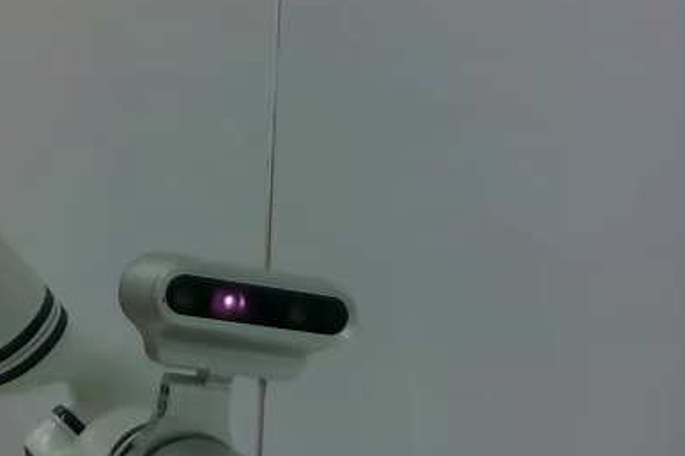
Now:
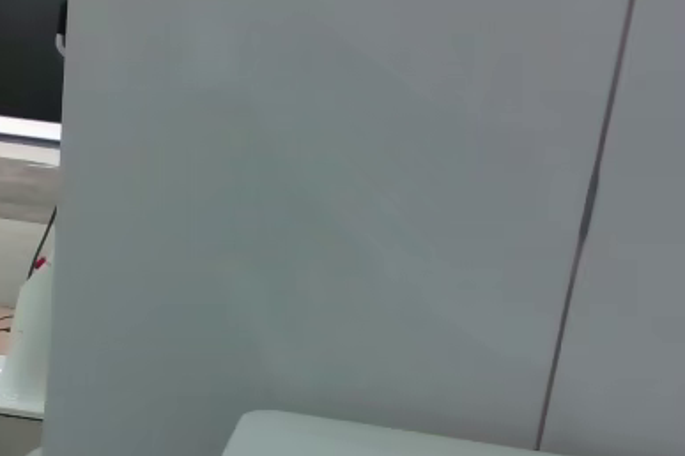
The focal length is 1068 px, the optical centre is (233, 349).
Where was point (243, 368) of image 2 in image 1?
out of view
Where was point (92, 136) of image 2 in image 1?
out of view
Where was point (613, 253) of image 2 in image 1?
[289, 400]
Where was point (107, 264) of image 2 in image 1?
out of view
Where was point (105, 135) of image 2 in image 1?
out of view
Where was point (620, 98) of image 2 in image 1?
[272, 263]
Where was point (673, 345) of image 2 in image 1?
out of view
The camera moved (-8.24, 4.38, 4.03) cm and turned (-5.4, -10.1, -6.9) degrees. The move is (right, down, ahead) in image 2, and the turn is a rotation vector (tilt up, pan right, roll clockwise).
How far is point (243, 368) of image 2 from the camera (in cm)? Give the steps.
Same point in image 1: out of view, so can't triangulate
Depth by eye ~ 82.4 cm
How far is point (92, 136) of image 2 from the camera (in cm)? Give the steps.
Same point in image 1: out of view, so can't triangulate
Depth by eye ~ 79.6 cm
